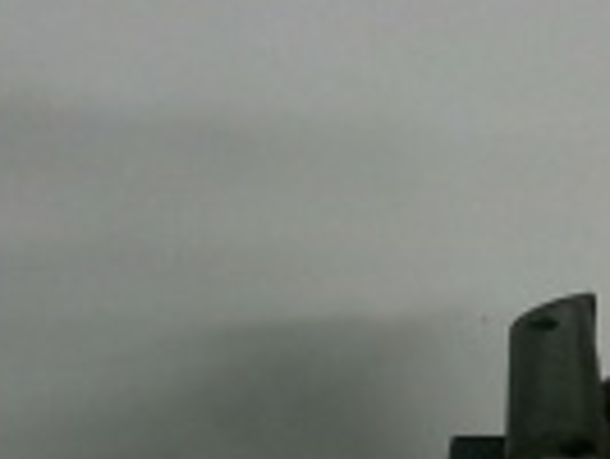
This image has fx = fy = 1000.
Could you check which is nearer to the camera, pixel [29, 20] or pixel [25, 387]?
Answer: pixel [25, 387]
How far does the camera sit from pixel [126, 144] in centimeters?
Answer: around 13 centimetres
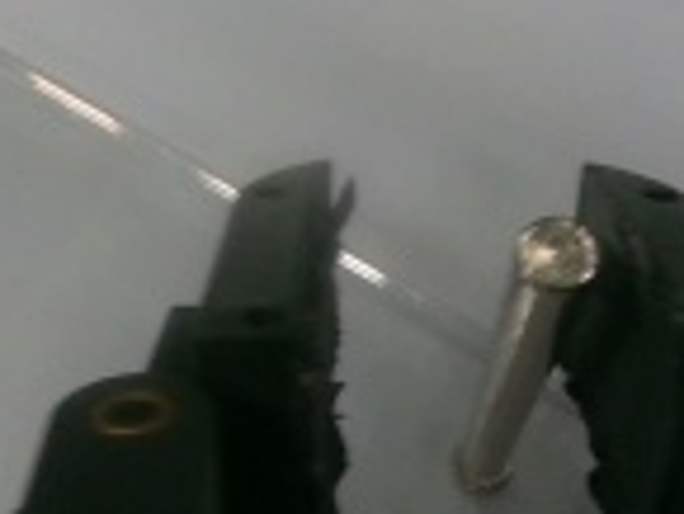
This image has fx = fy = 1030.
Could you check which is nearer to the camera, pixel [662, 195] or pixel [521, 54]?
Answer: pixel [662, 195]
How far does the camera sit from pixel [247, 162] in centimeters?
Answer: around 16 centimetres
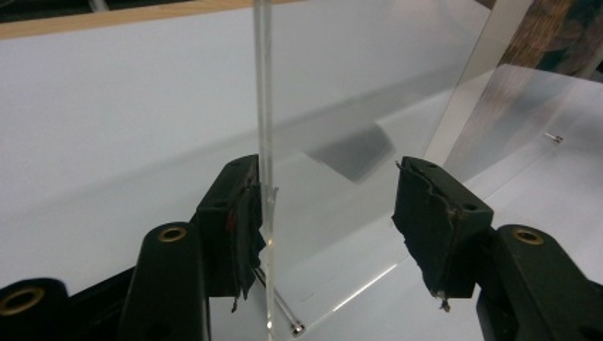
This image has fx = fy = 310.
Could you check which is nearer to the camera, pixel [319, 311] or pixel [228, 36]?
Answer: pixel [319, 311]
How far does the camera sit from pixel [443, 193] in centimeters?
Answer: around 8 centimetres
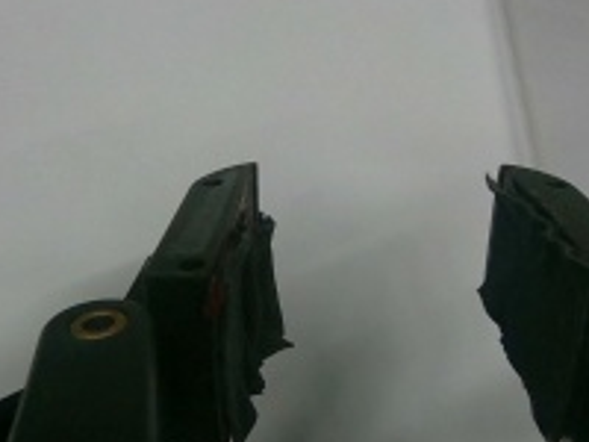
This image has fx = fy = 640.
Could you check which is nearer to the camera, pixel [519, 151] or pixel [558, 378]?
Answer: pixel [558, 378]
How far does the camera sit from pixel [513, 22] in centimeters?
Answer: around 19 centimetres
